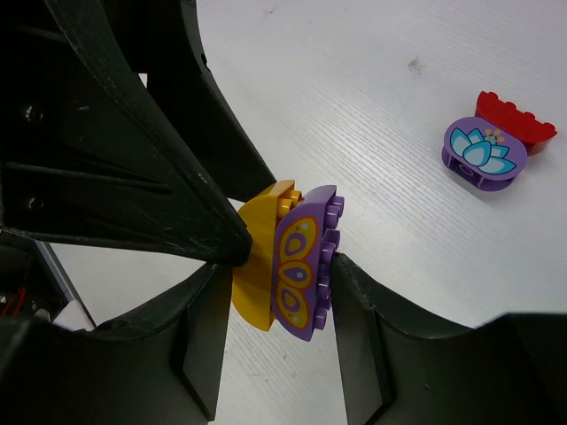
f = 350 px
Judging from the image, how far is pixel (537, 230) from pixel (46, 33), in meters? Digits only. 0.322
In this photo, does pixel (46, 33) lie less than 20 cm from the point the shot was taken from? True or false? true
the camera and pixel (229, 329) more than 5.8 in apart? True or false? true
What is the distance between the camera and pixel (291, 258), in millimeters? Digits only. 140
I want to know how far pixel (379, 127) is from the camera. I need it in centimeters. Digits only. 33.4
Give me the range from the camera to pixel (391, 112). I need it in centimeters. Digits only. 33.4
